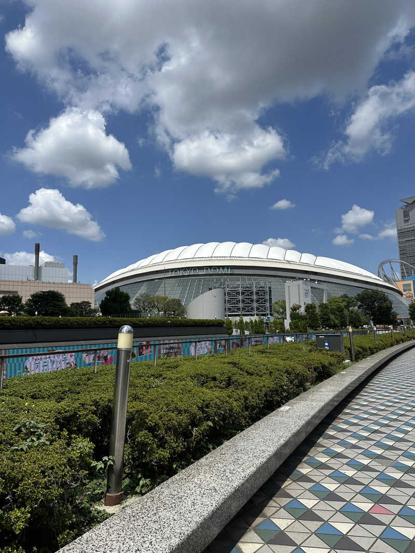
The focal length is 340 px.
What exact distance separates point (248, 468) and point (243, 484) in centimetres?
24

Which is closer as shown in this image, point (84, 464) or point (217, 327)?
point (84, 464)

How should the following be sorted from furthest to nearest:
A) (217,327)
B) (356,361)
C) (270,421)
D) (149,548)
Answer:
(217,327)
(356,361)
(270,421)
(149,548)

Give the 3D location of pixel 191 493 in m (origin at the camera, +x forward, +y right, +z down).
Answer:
(2.51, -0.12, 1.59)

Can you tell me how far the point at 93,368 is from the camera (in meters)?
5.65

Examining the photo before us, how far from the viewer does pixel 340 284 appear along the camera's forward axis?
65188 mm

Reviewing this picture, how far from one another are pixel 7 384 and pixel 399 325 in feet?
217

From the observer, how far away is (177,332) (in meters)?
24.6

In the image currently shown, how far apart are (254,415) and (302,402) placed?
31.8 inches

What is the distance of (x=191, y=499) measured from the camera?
2424mm

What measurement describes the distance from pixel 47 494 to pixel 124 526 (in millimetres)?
497

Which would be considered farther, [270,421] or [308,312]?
[308,312]

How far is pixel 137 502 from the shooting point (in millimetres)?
2393

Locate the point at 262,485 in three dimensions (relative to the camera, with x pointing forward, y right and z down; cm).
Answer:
(349, 56, 213)

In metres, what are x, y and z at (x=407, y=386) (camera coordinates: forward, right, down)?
(8.83, 5.15, 2.83)

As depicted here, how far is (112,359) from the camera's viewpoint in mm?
7414

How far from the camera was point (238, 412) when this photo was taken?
14.2 feet

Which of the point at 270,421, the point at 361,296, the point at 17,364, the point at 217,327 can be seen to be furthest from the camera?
the point at 361,296

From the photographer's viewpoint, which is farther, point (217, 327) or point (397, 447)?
point (217, 327)

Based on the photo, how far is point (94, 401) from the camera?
3424 millimetres

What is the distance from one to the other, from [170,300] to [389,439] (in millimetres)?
43710

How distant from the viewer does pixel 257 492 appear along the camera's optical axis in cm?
338

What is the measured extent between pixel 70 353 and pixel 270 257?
58.9 meters
